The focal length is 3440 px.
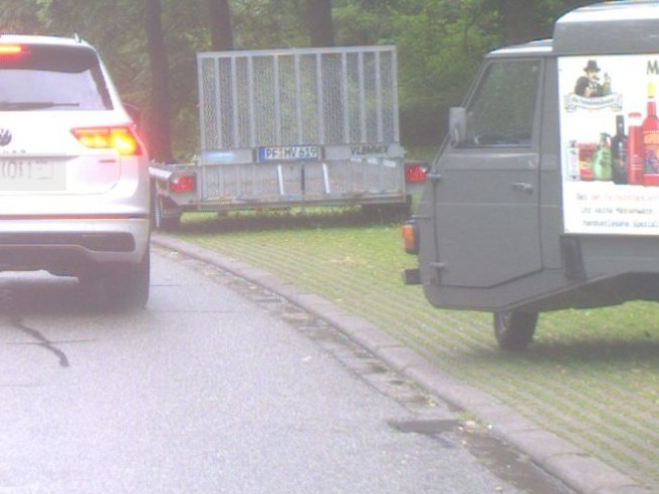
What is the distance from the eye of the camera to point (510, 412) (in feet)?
46.5

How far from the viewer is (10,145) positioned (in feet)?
63.4

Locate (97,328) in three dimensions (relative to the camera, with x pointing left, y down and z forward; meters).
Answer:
(1.27, 0.45, 18.98)

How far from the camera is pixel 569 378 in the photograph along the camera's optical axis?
1573 cm

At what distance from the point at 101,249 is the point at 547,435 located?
20.8ft

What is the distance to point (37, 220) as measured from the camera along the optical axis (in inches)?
758

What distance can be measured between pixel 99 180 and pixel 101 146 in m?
0.20

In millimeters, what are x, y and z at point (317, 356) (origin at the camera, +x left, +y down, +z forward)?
(59, 548, 17353)

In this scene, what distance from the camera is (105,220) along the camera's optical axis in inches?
761

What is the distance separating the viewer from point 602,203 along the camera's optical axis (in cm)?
1572

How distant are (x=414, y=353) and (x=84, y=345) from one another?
5.99 ft

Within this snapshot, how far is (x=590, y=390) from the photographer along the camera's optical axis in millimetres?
14986

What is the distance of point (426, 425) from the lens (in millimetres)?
14230

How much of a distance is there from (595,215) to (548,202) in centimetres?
40

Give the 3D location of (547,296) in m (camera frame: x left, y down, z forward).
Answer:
(-1.01, 0.23, 16.05)

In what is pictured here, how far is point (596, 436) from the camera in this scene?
13.2 metres
